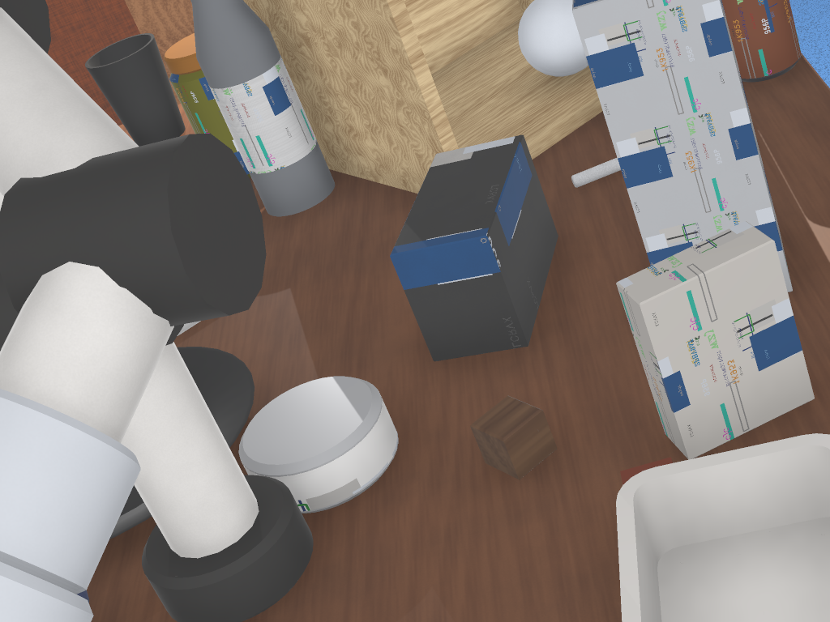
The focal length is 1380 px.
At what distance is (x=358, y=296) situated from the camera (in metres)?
0.937

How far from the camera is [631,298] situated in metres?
0.635

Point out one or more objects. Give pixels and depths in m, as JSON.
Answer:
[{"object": "can", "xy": [322, 441], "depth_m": 0.735}]

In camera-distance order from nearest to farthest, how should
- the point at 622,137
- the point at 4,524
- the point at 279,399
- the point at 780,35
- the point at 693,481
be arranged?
the point at 4,524 < the point at 693,481 < the point at 622,137 < the point at 279,399 < the point at 780,35

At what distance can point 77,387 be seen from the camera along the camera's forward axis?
0.447m

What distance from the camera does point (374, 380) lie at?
0.839 m

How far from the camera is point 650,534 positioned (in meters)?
0.610

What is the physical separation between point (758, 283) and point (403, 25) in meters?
0.382

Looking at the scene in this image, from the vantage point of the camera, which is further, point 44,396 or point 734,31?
point 734,31

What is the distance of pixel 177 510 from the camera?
0.670 meters

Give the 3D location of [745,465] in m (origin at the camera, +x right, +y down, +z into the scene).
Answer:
(0.142, 0.067, 0.593)

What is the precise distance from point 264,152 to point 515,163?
0.938 feet

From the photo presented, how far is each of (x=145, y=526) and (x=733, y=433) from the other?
13.34 inches

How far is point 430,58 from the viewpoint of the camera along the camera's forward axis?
1.210 meters

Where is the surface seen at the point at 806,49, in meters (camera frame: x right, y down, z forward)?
(0.848, -0.567, 2.982)

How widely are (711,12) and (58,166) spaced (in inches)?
13.86

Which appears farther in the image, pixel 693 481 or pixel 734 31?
pixel 734 31

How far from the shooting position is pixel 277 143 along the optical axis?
3.489 ft
